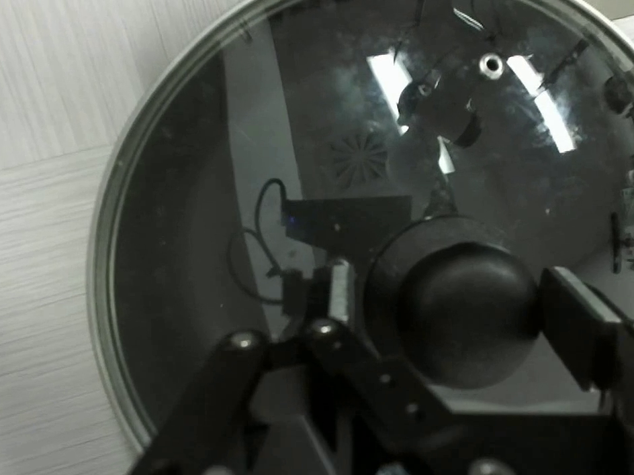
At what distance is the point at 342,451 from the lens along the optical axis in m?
0.113

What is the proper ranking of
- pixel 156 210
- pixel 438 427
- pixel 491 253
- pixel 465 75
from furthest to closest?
pixel 156 210 > pixel 465 75 > pixel 491 253 > pixel 438 427

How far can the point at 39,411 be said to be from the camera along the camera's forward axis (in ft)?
1.008

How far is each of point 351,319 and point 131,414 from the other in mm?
111

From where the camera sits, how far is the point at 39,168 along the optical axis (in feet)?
0.953

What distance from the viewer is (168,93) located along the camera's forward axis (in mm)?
183

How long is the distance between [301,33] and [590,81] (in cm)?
11.2

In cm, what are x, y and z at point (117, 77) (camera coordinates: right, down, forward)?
(-11.1, -9.0, 28.6)

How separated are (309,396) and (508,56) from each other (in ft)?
0.460

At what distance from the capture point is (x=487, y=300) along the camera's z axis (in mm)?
146

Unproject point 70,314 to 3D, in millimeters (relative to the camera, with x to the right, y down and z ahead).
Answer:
(-143, 46, 301)

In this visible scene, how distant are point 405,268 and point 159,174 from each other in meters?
0.102

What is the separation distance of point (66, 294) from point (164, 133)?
16.0cm

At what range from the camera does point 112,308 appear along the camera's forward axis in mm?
193

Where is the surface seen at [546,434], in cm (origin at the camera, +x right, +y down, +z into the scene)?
(4.2, 3.6, 8.8)

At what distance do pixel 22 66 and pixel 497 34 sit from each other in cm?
25.0

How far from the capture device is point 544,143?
0.600 feet

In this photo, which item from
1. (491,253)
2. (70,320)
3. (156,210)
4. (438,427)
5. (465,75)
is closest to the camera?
(438,427)

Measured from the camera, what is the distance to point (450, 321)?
5.77 inches

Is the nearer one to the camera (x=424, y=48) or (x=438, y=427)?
(x=438, y=427)

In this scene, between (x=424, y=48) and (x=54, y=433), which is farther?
(x=54, y=433)

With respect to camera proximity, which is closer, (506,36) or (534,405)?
(506,36)

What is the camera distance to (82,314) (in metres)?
0.302
